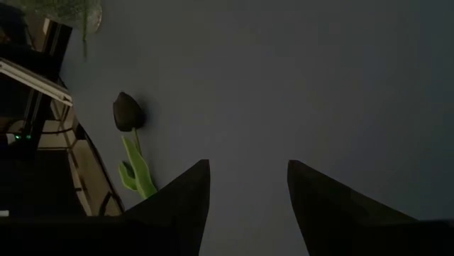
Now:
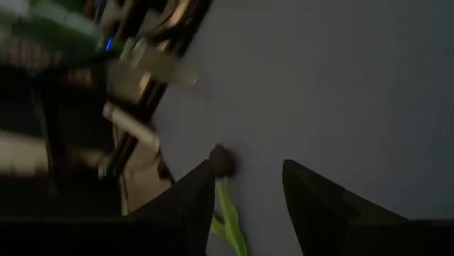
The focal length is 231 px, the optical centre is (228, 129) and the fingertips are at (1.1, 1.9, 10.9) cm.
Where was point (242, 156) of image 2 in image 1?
[150, 106]
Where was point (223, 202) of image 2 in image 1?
[130, 154]
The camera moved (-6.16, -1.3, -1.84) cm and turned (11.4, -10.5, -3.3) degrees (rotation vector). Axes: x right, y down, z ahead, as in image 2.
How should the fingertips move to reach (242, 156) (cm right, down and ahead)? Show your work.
Match in image 1: (150, 106)
Lens distortion: small
Without the rotation = (150, 106) rotated by (-11.4, 10.5, 3.3) degrees = (195, 149)
Disparity in x = 195 - 242 = -47 px
Pixels from centre = 195 - 228 = -33 px
Depth = (focal length * move right - pixels from centre * move ahead) / disparity = (231 * (-6.16) - (-33) * (-1.84)) / (-47) = (-1422.96 - 60.72) / (-47) = -1483.68 / (-47) = 31.6 cm
Right of the camera ≈ 1.8 cm
Down from the camera ≈ 3.8 cm
From the fingertips = (right, down, depth) - fingertips = (1.8, 3.8, 31.6) - (1.1, 1.9, 10.9) = (0.7, 1.9, 20.7) cm
Between the fingers? no
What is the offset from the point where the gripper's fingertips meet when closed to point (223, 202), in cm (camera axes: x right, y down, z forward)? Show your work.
Match in image 1: (130, 154)
Lens distortion: small
Without the rotation = (130, 154) rotated by (-11.4, 10.5, 3.3) degrees = (172, 195)
Disparity in x = 172 - 223 = -51 px
Pixels from centre = 172 - 228 = -56 px
Depth = (focal length * move right - pixels from centre * move ahead) / disparity = (231 * (-6.16) - (-56) * (-1.84)) / (-51) = (-1422.96 - 103.04) / (-51) = -1526 / (-51) = 29.9 cm
Right of the camera = (x - centre x) * depth / focal length = (223 - 228) * 29.9 / 231 = -0.6 cm
Down from the camera = (y - centre y) * depth / focal length = (202 - 129) * 29.9 / 231 = 9.4 cm
From the fingertips = (right, down, depth) - fingertips = (-0.6, 9.4, 29.9) - (1.1, 1.9, 10.9) = (-1.7, 7.5, 19.0) cm
Between the fingers? no
